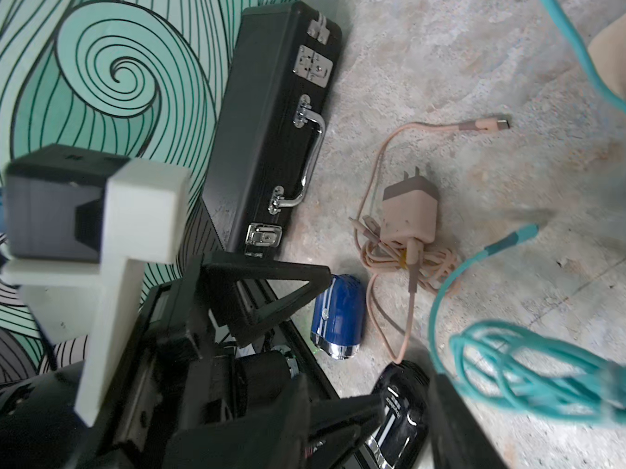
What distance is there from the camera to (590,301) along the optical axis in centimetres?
15.1

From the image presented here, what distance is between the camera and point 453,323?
0.731 ft

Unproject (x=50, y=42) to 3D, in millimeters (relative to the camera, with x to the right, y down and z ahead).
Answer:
(-303, -213, 411)

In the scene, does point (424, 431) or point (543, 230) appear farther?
point (424, 431)

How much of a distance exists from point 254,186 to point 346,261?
14.0cm

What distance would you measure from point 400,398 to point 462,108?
21.1 cm

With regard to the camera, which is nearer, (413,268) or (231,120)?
(413,268)

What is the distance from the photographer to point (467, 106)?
21.8 centimetres

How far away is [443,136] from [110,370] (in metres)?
0.241

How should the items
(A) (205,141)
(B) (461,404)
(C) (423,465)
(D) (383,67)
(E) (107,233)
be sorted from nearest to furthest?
1. (B) (461,404)
2. (E) (107,233)
3. (C) (423,465)
4. (D) (383,67)
5. (A) (205,141)

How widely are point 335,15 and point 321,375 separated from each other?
40.3cm

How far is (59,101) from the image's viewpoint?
1.448ft

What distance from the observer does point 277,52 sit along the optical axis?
0.341 metres

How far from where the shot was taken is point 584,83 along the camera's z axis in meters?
0.154

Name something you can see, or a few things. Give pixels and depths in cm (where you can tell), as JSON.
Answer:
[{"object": "blue shaver", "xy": [336, 314], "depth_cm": 29.2}, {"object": "bundled teal cable", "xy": [538, 372]}]

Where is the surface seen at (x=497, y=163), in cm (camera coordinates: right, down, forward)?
(12.8, -4.6, 19.6)

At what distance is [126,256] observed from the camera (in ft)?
0.392

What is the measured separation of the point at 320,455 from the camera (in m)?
0.134
